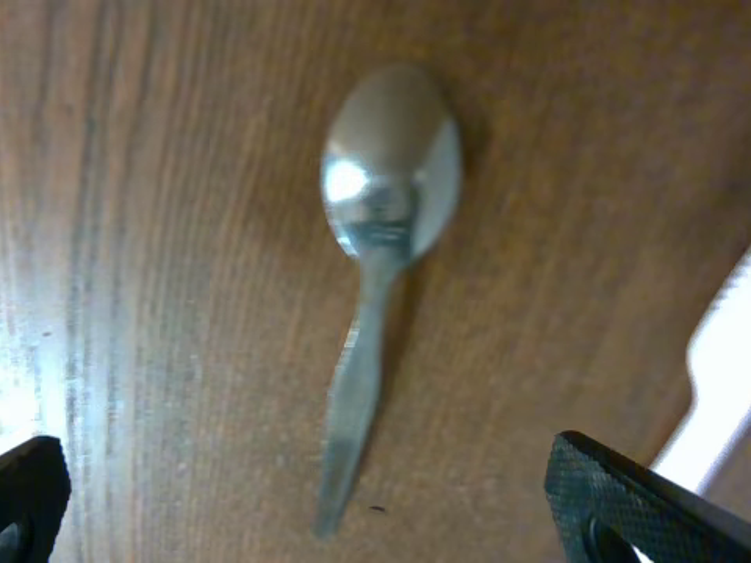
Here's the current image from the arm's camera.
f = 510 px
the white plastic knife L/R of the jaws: right
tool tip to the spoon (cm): 6
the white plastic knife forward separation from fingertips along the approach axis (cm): 4
